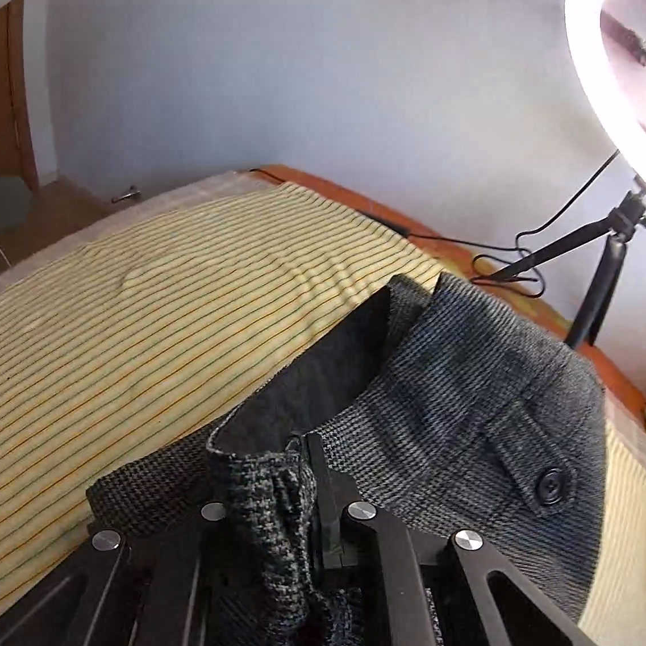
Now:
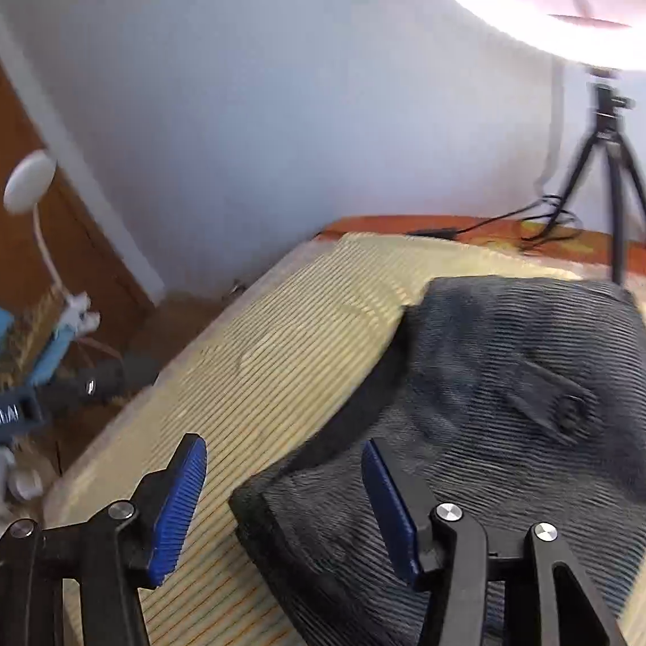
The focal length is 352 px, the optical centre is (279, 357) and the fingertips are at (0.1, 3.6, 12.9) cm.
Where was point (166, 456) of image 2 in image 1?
[3, 379]
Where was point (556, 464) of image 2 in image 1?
[523, 533]
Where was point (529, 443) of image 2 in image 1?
[503, 504]
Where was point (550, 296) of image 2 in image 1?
[559, 355]
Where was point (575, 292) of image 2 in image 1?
[578, 362]
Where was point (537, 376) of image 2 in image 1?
[530, 434]
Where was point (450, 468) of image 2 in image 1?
[416, 510]
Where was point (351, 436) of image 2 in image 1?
[274, 428]
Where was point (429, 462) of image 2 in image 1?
[393, 496]
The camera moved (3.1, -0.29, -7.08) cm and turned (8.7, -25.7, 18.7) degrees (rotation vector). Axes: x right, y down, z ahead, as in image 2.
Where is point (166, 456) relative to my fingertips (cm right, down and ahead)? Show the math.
Same point in image 1: (3, 379)
Lens distortion: too large to triangulate
Estimated depth ~ 28.2 cm
Right of the camera ~ -9.6 cm
Down from the camera ~ 8.5 cm
Offset = (right, down, depth) - fingertips = (-9.6, 8.5, 28.2) - (0.1, 3.6, 12.9) = (-9.7, 4.9, 15.3) cm
Between the fingers? no
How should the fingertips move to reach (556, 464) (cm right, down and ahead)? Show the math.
Same point in image 1: (523, 533)
Lens distortion: too large to triangulate
Estimated depth ~ 13.1 cm
Right of the camera ~ 14.1 cm
Down from the camera ~ 5.4 cm
Offset = (right, down, depth) - fingertips = (14.1, 5.4, 13.1) - (0.1, 3.6, 12.9) = (14.0, 1.8, 0.2) cm
Between the fingers? no
